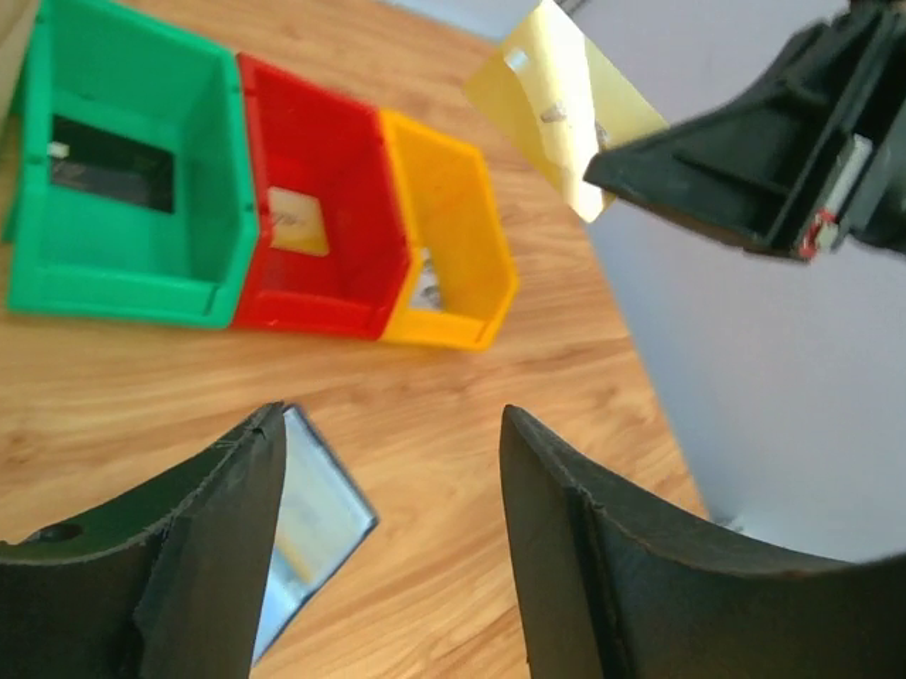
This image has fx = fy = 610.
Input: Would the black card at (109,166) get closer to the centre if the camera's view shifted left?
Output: yes
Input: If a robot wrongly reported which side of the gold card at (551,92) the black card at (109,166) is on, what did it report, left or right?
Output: right
